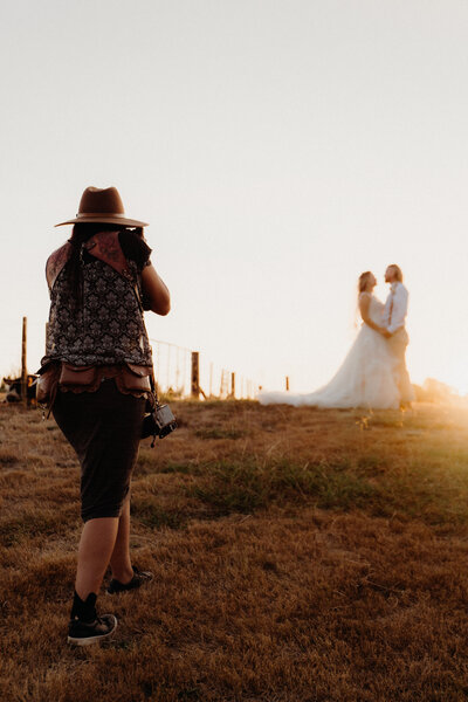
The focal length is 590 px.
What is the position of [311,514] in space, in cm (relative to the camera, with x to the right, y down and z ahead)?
(56, 118, 425)

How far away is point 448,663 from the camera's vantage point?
229cm

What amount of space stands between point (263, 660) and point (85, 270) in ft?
5.65

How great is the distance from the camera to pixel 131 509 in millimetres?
4336

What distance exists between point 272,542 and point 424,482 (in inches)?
73.3

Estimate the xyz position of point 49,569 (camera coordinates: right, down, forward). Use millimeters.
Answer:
(-996, 1180, 3176)

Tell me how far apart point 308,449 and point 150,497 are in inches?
81.2

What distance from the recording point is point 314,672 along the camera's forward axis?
7.31 ft

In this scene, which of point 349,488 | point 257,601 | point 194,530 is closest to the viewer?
point 257,601

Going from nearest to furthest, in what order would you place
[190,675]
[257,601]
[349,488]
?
[190,675], [257,601], [349,488]

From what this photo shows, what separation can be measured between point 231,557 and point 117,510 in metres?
1.18

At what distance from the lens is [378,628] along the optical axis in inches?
101

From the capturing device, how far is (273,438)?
22.2 ft

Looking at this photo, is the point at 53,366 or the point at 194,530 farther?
the point at 194,530

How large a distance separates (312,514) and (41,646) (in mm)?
2283

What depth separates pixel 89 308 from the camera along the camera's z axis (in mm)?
2436

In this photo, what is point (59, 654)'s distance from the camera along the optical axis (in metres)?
2.39

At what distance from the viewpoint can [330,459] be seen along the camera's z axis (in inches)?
223

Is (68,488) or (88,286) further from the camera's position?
(68,488)

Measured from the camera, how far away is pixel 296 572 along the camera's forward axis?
3221mm

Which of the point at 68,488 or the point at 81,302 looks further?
the point at 68,488

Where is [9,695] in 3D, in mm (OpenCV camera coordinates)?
(-796, 1225, 2088)

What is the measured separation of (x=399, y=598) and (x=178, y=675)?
1.26 meters
